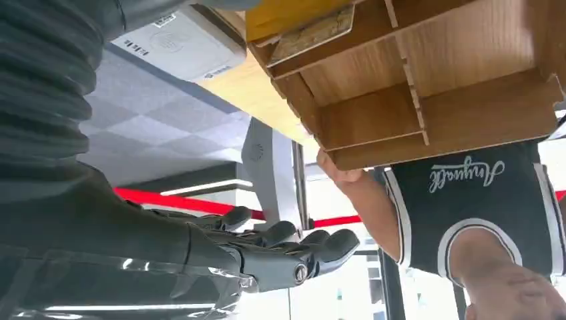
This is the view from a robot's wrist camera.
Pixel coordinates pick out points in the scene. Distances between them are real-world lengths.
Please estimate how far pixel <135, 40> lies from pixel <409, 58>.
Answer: 0.245 m
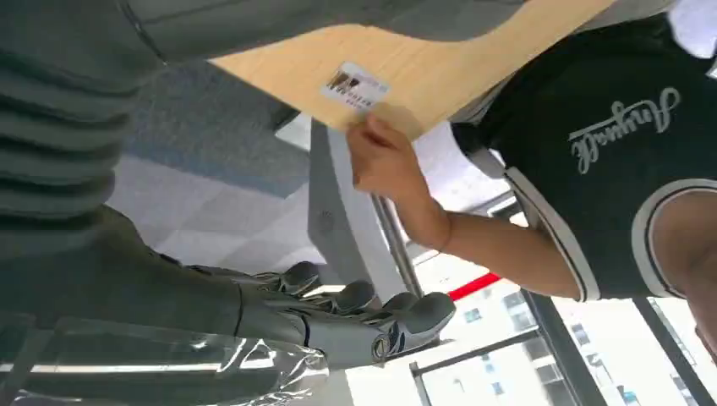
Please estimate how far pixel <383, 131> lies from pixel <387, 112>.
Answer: 0.027 m
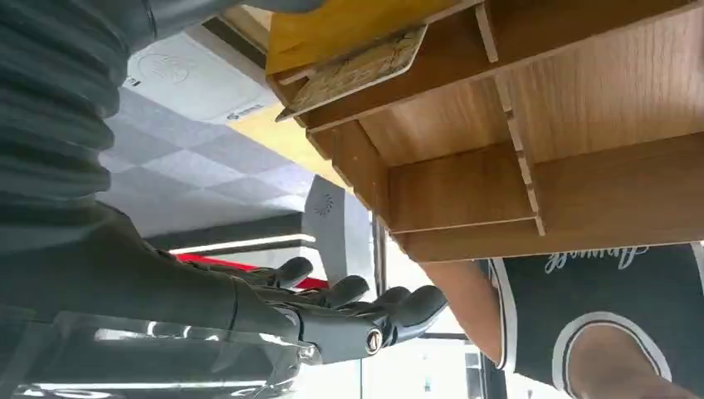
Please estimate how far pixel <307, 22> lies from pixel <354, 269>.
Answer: 1.365 m
